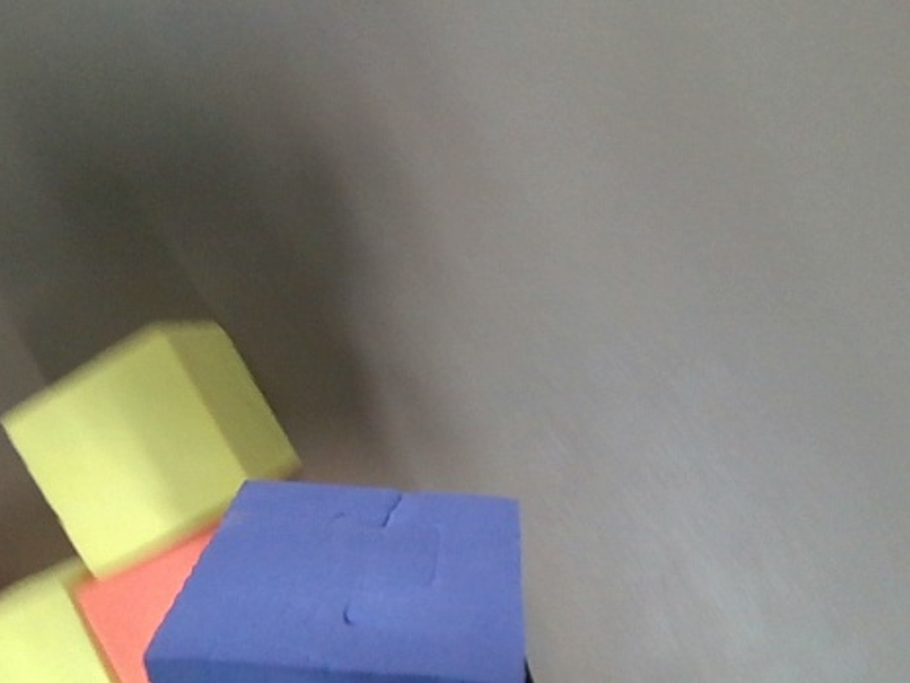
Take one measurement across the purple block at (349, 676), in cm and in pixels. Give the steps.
Physical span ~ 6.0 cm
Endpoints: (151, 676), (523, 676)
Span in pixels = 523 - 151 = 372 px
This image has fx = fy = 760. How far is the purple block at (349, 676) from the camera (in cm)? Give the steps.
Distance from the camera = focal length * physical span / span in pixels = 760 * 6.0 / 372 = 12.3 cm
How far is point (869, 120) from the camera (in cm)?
26.4
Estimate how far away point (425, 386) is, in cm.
28.6
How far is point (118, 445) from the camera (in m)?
0.239
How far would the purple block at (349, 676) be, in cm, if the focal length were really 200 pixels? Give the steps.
Distance from the camera = focal length * physical span / span in pixels = 200 * 6.0 / 372 = 3.2 cm
